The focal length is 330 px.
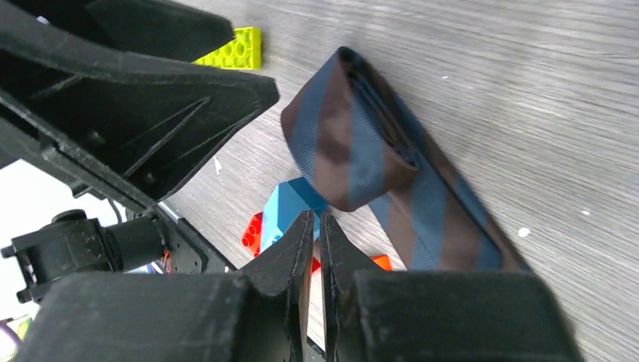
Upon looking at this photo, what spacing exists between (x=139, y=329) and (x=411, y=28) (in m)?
0.205

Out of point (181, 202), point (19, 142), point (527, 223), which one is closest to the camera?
point (19, 142)

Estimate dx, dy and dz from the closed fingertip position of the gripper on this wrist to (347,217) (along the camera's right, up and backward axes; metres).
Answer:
(0.023, -0.010, -0.101)

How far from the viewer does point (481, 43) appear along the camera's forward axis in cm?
17.1

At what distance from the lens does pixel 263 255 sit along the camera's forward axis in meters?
0.093

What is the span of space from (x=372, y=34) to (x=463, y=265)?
6.01 inches

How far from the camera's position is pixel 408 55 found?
0.644 ft

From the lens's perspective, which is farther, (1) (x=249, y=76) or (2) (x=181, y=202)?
(2) (x=181, y=202)

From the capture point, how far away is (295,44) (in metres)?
0.247

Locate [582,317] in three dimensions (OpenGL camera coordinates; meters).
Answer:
(0.136, -0.070, -0.168)

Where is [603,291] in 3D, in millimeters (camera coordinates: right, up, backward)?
(140, -54, -160)

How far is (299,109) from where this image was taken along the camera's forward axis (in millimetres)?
191

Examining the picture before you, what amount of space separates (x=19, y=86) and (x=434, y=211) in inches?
7.57

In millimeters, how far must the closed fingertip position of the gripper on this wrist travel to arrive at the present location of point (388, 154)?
52

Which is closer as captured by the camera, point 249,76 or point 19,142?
point 19,142

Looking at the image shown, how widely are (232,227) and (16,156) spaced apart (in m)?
0.236

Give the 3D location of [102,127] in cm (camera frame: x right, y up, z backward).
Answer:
(-8.4, 2.1, -12.3)

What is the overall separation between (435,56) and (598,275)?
14.2 cm

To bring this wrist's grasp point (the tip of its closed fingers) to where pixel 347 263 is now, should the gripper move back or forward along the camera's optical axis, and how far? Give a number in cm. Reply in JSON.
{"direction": "back", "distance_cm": 6.3}

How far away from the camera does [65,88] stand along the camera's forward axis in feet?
0.349

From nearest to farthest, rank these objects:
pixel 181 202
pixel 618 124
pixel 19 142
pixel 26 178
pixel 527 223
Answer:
pixel 19 142, pixel 618 124, pixel 527 223, pixel 181 202, pixel 26 178

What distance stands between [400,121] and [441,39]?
50mm

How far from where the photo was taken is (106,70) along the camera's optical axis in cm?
10.4

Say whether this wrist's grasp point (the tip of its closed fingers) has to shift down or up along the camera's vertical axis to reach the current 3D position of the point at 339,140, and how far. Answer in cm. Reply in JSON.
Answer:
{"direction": "up", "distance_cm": 3.9}

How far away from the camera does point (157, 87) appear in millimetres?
124

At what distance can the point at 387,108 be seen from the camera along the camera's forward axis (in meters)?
0.196
